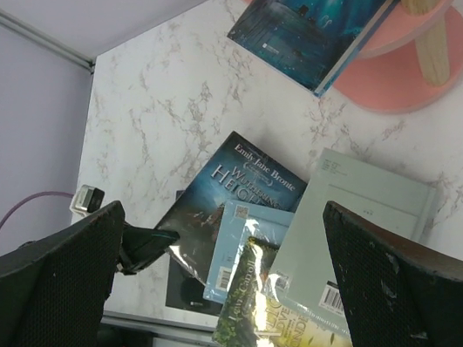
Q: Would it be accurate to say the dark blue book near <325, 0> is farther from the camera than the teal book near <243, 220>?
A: no
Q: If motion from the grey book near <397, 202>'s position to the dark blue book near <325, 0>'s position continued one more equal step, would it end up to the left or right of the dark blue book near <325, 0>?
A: left
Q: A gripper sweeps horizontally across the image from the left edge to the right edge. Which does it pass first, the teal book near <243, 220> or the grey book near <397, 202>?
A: the teal book
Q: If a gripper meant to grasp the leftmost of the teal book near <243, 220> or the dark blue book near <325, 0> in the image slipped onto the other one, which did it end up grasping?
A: the dark blue book
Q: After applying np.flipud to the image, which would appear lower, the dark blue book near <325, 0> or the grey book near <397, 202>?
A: the dark blue book
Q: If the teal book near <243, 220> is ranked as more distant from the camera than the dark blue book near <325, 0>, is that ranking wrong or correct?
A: correct
